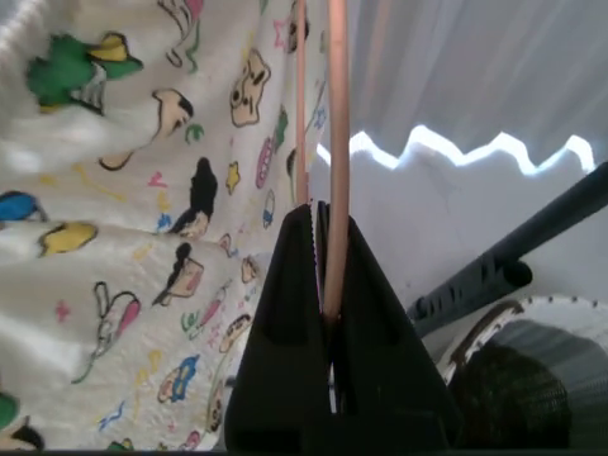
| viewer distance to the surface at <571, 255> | 117 cm |
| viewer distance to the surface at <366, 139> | 116 cm |
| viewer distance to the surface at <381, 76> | 93 cm |
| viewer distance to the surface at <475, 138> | 118 cm |
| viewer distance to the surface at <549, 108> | 104 cm |
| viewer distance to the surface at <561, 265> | 114 cm |
